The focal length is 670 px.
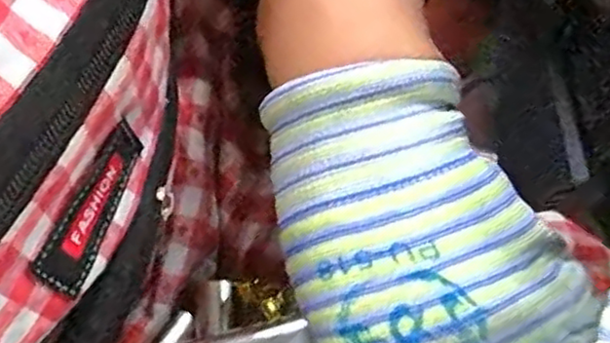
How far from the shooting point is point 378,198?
184mm

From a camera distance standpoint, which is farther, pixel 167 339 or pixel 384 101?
pixel 167 339

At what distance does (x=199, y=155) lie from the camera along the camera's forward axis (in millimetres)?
262

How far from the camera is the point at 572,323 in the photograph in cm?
17.4

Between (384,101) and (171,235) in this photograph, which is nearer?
(384,101)

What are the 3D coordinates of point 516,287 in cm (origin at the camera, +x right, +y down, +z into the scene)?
(5.6, 3.1, 17.5)

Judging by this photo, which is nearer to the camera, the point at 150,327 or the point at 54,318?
the point at 54,318

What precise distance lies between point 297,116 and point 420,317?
7.0 centimetres

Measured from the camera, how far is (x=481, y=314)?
0.170m

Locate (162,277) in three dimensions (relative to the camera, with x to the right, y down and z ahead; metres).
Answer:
(-0.053, 0.040, 0.249)

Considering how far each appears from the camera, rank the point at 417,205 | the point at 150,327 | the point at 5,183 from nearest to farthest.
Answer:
1. the point at 5,183
2. the point at 417,205
3. the point at 150,327

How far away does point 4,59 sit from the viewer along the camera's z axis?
145 mm

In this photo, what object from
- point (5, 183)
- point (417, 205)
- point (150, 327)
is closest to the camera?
point (5, 183)

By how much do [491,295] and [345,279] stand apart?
0.038 meters

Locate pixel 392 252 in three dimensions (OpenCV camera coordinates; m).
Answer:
(0.023, 0.022, 0.177)

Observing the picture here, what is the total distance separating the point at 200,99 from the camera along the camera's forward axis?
271mm

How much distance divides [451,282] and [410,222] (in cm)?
1.9

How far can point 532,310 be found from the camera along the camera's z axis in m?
0.172

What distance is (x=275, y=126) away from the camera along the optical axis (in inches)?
8.14

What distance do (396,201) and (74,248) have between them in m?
0.094

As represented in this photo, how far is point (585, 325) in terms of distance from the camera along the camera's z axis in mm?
176

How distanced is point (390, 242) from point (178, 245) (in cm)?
10.2
